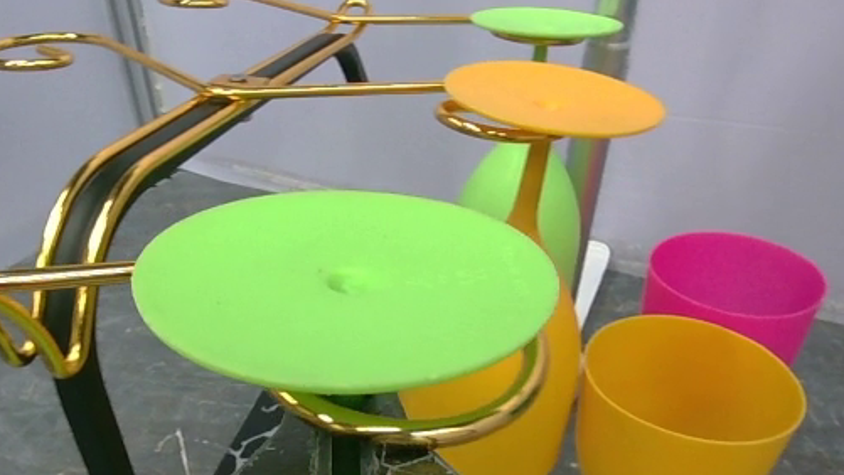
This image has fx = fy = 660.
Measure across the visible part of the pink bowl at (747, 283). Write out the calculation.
Real size ≈ 8.2 cm
Edge pixels: (651, 258), (814, 314)
Size in the image = √((814 - 651)² + (314 - 258)²) = 172 px
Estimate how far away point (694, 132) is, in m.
0.543
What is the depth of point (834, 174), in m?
0.507
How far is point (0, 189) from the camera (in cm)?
76.7
